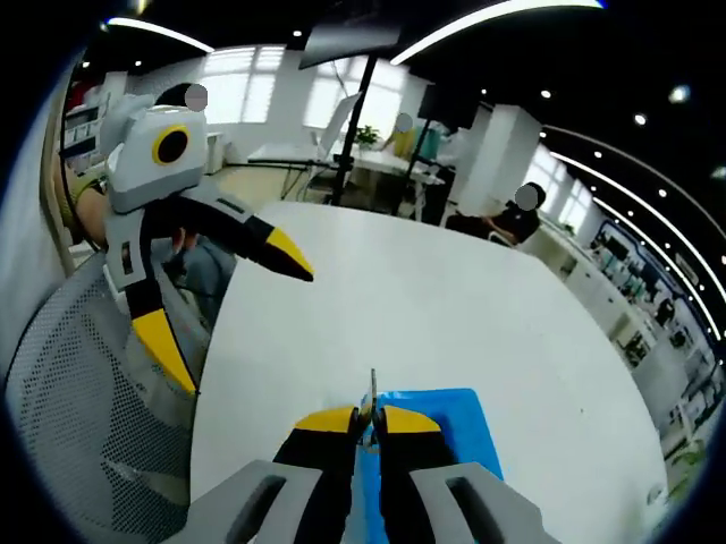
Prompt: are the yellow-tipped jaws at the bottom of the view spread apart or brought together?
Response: brought together

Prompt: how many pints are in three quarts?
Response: there are 6 pints in three quarts.

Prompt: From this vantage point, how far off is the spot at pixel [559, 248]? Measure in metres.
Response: Maybe 2.55 meters.

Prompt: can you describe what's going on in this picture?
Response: a gripper with yellow tips is over a white table with something blue on it, while another gripper is on the left and people sit around a bright office in the background.

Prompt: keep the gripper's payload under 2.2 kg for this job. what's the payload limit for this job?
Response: the payload has to stay under 2.2 kg.

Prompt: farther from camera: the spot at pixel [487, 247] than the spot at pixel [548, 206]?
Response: No.

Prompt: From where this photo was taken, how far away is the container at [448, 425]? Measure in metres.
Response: 0.22 meters.

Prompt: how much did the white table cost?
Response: i can't tell the table's price from a photo.

